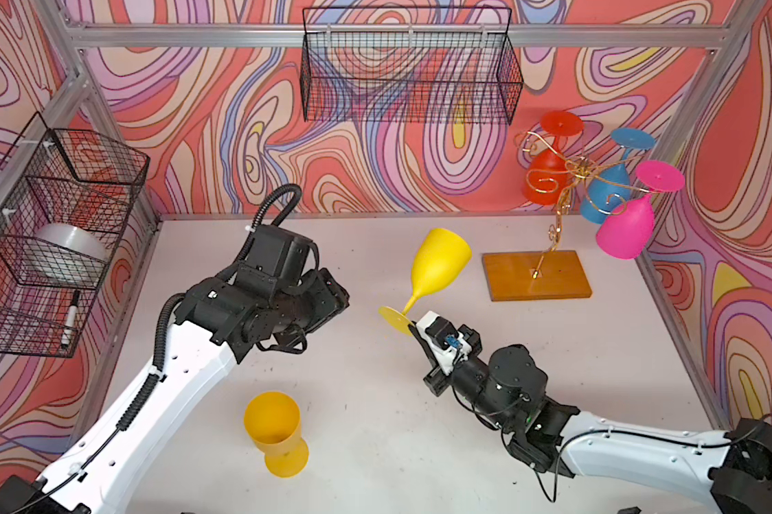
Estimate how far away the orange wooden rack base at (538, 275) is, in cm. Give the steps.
Opposite edges: (486, 278), (589, 272)
True size: about 22.6 cm
Size in the image = sqrt((589 - 486)^2 + (278 - 272)^2) = 103 px
Focal length: about 500 px
Distance from the camera = focal length * true size / size in the image = 500 * 22.6 / 103 = 109.7 cm
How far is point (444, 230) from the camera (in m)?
0.84
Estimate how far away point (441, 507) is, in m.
0.82
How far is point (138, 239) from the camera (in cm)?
122.8
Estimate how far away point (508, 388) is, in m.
0.61
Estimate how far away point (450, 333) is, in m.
0.65
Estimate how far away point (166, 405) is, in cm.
44.3
